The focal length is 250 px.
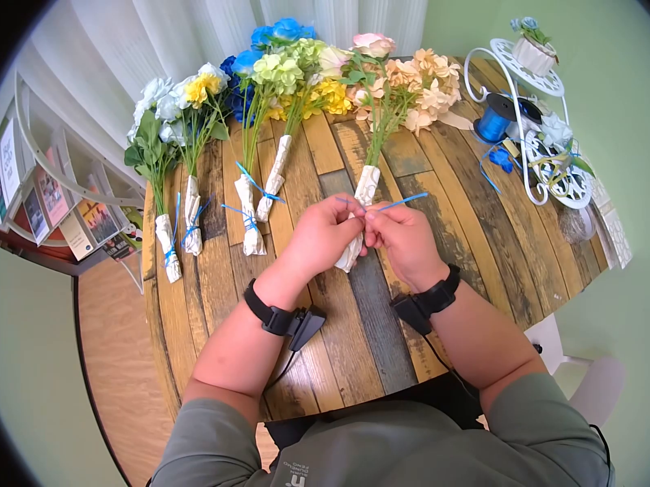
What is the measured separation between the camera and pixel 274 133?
0.53m

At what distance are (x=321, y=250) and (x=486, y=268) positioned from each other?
305mm

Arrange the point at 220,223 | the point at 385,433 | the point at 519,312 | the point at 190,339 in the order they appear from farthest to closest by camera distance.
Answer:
the point at 220,223 > the point at 190,339 > the point at 519,312 > the point at 385,433

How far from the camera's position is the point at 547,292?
34.5cm

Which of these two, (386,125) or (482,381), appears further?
(386,125)

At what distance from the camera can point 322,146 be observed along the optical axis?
0.50 metres

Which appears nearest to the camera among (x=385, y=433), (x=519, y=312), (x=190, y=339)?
(x=385, y=433)

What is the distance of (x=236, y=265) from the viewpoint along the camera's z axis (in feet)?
1.43

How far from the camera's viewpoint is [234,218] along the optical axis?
46.8 centimetres

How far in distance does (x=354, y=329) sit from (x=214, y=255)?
0.956 ft

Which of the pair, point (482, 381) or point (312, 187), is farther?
point (312, 187)

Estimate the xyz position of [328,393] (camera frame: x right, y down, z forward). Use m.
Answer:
(0.001, 0.240, 0.350)

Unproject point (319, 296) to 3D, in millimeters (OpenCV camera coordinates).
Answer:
(-10, 86, 406)

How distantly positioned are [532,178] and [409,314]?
47.3 centimetres

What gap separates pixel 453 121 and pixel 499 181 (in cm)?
18.4

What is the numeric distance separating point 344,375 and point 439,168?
1.407ft

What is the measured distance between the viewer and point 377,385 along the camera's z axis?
1.142ft

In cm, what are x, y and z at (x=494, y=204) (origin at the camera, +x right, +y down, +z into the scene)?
(33.9, -8.3, 41.6)

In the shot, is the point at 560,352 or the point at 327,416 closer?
the point at 327,416

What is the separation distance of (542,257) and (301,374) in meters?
0.52

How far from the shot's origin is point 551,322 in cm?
54.5

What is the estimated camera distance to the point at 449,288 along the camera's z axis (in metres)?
0.30

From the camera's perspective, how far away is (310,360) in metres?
0.37
